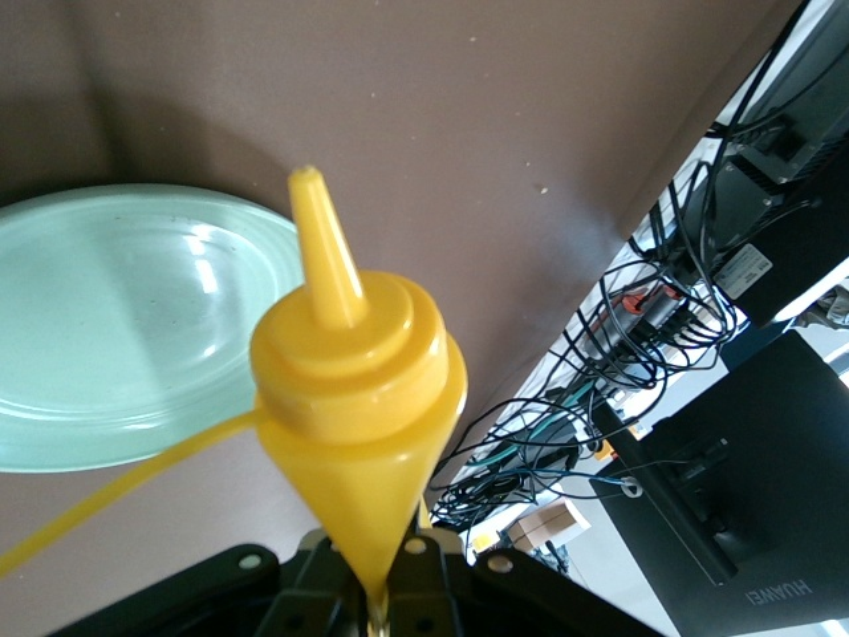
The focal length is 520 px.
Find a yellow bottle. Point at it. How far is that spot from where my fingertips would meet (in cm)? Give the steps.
Where the fingertips would meet: at (393, 507), depth: about 16.4 cm
Yellow bottle: at (358, 361), depth: about 10.8 cm
Forward = object depth - fingertip depth = 10.8 - 16.4 = -5.6 cm
Right of the fingertips: about -0.4 cm
Down from the fingertips: about -5.1 cm
Straight-line distance = sqrt(forward^2 + right^2 + down^2) = sqrt((-5.6)^2 + (-0.4)^2 + (-5.1)^2) = 7.6 cm
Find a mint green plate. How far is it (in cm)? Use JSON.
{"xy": [137, 288], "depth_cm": 23.9}
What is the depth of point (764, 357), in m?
0.678
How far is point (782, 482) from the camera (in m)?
0.668
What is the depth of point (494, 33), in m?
0.234
